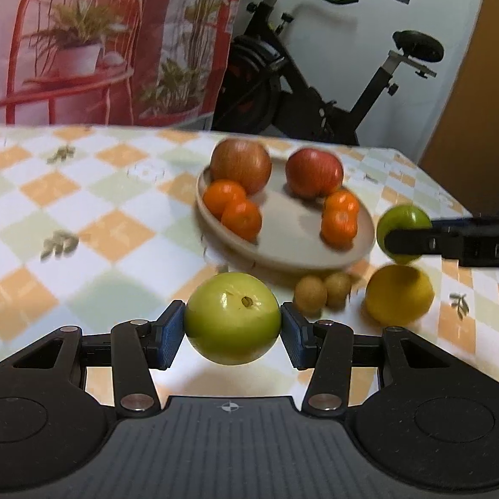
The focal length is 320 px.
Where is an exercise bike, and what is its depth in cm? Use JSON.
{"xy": [252, 101], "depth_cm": 133.9}
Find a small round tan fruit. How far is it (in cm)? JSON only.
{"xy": [309, 291], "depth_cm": 24.0}
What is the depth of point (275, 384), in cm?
19.5
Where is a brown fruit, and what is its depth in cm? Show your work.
Pixel: (242, 161)
Opposite edges: (213, 151), (270, 175)
Apparent size = √((270 − 213)² + (175 − 151)²) = 62 px
Real size ≈ 6.4 cm
Depth = focal length × real size / apparent size = 320 × 6.4 / 62 = 33.0 cm
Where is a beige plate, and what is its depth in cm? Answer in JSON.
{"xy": [290, 243], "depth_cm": 30.6}
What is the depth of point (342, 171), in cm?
35.0
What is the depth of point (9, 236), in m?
0.241
